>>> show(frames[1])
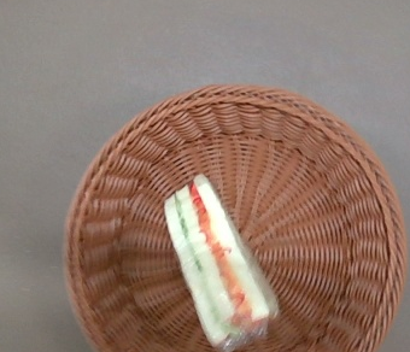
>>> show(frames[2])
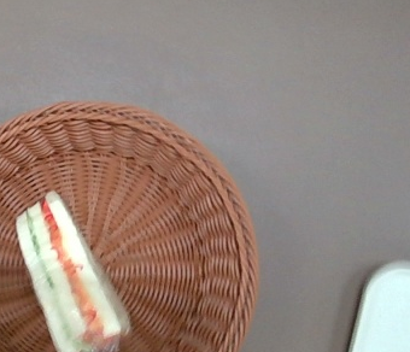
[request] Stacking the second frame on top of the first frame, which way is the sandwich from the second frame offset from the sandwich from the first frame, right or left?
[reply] left
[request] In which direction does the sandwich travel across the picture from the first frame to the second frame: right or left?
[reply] left
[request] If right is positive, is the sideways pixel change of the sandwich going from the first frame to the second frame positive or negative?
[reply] negative
